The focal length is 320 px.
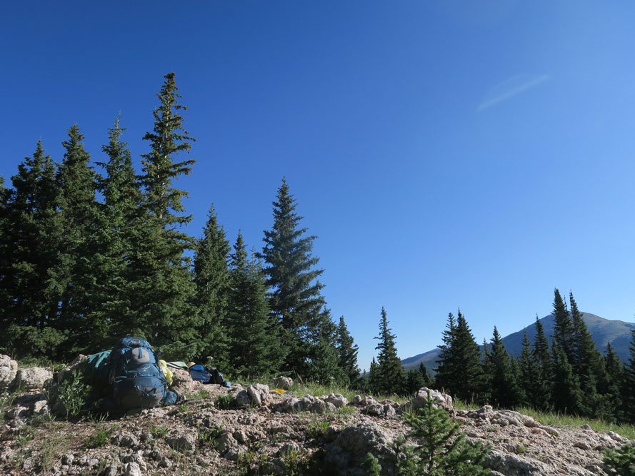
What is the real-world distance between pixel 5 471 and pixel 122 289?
8860 millimetres

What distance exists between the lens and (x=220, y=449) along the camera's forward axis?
5.10 m

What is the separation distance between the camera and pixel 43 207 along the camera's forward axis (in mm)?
20467

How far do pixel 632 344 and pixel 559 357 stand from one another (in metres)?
9.92

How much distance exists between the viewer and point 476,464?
374 centimetres

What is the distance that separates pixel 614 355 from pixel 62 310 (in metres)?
77.8

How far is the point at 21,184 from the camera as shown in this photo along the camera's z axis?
21190 mm

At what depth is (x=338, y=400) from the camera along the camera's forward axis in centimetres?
651

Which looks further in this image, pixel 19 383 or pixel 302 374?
pixel 302 374

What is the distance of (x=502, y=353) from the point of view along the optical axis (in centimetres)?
4801

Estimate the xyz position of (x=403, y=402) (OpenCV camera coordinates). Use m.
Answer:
(1.91, 3.67, 7.15)

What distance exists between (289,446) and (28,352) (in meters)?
17.5

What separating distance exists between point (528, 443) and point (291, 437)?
148 inches

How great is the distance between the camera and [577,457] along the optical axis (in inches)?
183

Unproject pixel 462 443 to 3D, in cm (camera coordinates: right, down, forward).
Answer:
(174, 247, 384)

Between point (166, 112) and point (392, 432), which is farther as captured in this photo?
point (166, 112)

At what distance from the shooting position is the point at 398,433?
201 inches

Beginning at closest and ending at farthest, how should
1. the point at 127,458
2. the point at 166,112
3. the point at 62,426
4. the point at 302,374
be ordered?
the point at 127,458 → the point at 62,426 → the point at 166,112 → the point at 302,374

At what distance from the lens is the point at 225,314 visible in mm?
21773

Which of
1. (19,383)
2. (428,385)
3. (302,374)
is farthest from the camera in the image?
(428,385)

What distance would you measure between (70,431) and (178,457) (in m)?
2.12

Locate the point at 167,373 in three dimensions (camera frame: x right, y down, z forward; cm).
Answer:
(-317, 288, 688)

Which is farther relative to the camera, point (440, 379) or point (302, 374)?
point (440, 379)
